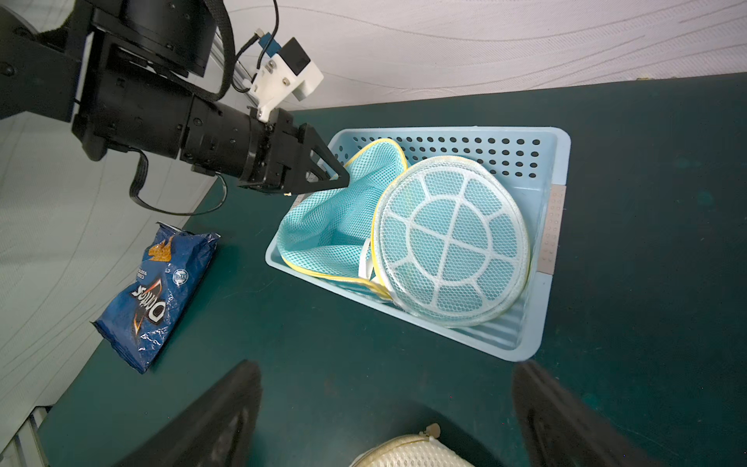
Prompt: how much do we shift the wrist sideways to center the fingers on the light blue perforated plastic basket near [525, 154]
Answer in metres. Format: JSON Positive means right.
Response: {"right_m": 0.167}

Prompt: Along the direction of approach, how far does the light blue perforated plastic basket near [525, 154] lie ahead of the tips (metres)? Format: JSON
Response: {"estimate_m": 0.255}

